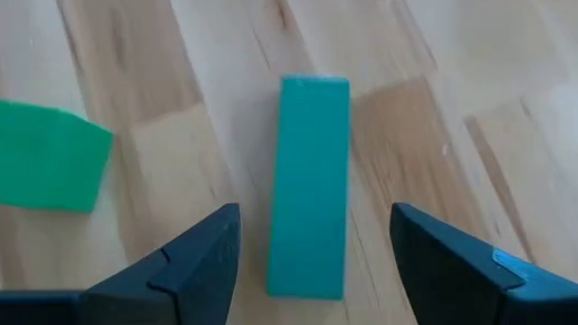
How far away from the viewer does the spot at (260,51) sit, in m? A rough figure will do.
0.14m

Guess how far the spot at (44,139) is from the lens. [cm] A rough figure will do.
11cm

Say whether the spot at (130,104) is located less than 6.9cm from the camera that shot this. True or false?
False

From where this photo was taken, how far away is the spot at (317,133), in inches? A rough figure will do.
5in

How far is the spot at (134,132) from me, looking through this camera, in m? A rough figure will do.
0.13m

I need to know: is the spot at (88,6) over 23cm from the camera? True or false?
False

